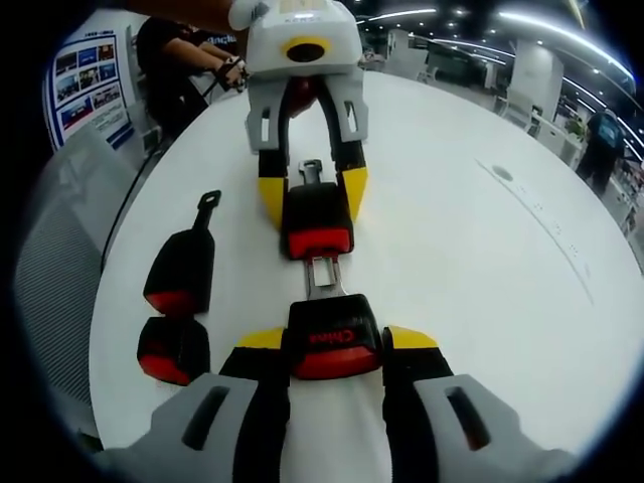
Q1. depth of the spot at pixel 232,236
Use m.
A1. 0.188

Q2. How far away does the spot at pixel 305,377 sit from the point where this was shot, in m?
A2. 0.098

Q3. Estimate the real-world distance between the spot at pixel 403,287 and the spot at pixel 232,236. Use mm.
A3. 155

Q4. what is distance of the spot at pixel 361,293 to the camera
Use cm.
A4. 14.6

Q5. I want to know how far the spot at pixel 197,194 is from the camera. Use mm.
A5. 242

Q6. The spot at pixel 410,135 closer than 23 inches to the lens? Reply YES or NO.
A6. YES.

